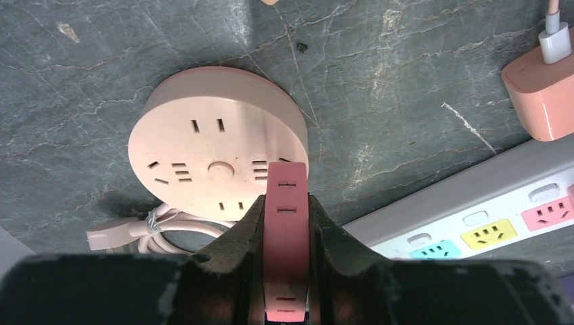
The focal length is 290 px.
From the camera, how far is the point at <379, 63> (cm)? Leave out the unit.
15.3

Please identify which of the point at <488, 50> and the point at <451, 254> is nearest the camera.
point at <488, 50>

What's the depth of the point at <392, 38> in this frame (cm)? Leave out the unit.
14.4

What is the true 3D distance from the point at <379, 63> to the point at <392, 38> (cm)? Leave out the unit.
1.4

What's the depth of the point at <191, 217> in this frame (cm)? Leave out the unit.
22.9

